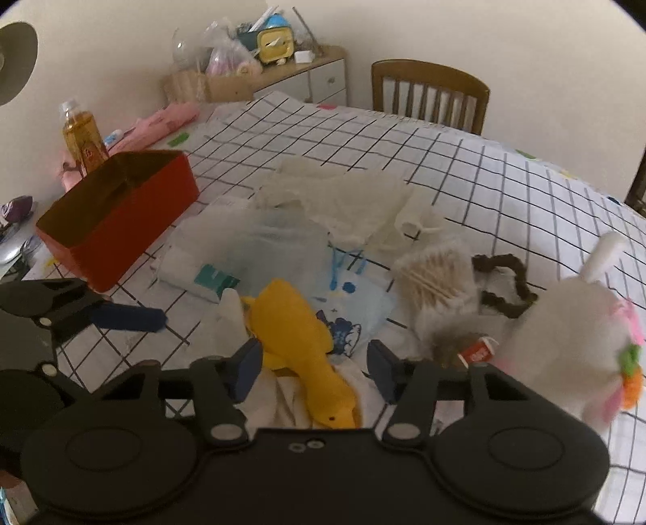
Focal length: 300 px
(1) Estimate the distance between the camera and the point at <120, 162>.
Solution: about 0.384m
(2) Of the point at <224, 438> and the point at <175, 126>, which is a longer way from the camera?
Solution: the point at <175, 126>
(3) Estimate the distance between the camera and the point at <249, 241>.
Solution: about 0.237m
